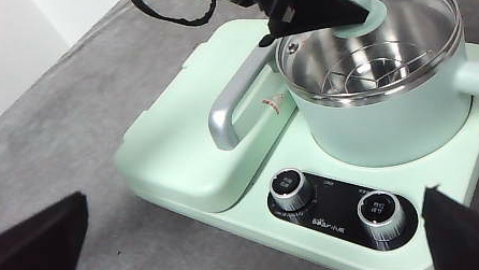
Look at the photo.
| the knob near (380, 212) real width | 0.031 m. |
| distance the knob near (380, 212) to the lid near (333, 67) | 0.147 m. |
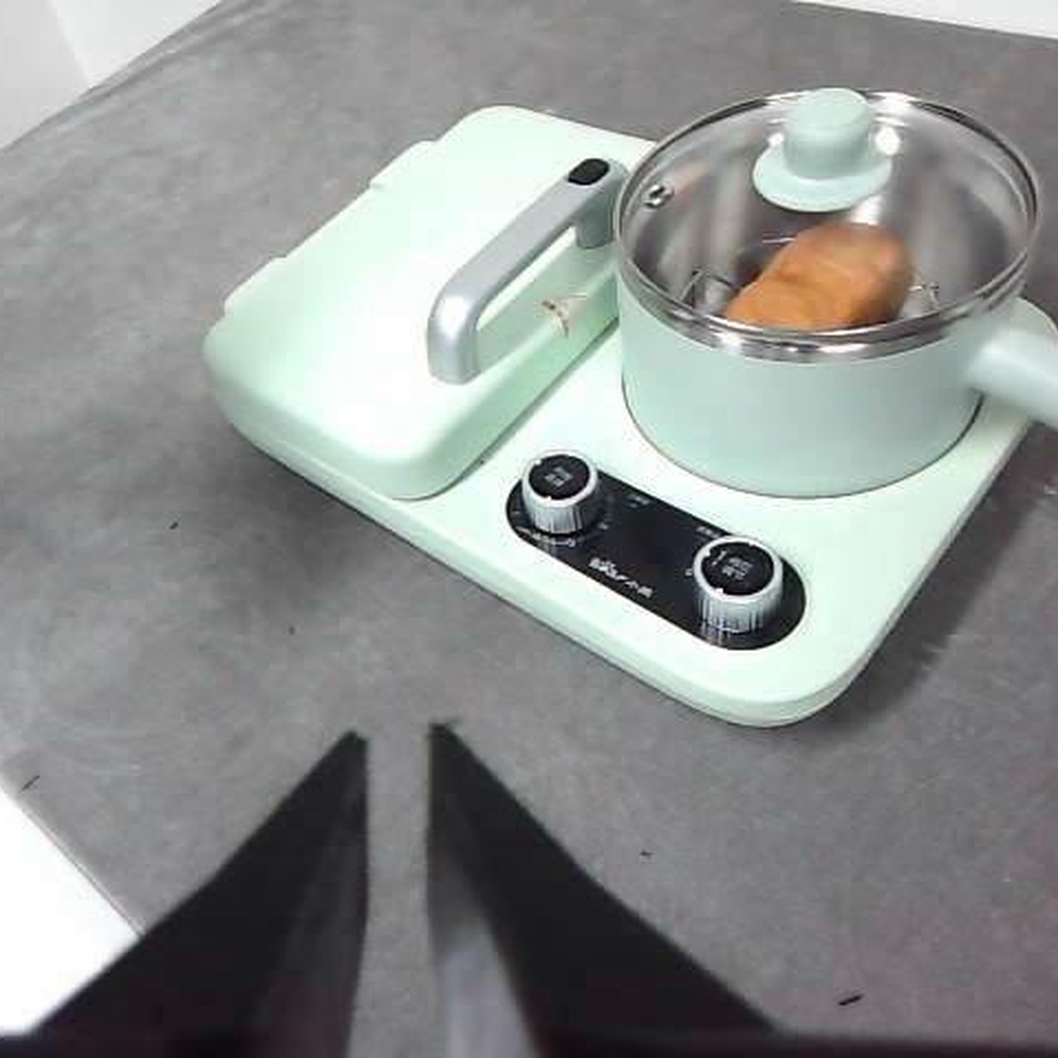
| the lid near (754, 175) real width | 0.104 m. |
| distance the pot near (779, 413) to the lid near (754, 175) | 0.094 m. |
